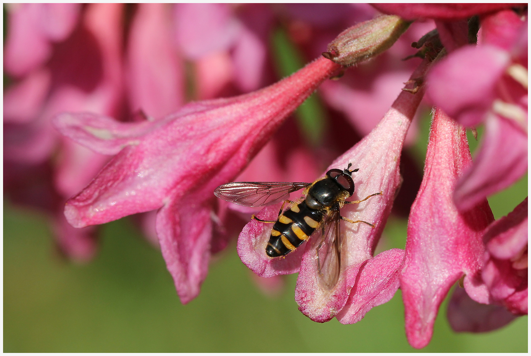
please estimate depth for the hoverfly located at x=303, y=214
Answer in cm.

8.0 cm

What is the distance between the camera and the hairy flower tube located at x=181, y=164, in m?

0.072 m

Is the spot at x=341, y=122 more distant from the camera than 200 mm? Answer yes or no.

no

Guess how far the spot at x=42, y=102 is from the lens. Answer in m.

0.102 m

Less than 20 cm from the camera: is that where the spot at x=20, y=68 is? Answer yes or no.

yes

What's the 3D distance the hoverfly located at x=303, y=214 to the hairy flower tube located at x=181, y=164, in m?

0.014 m

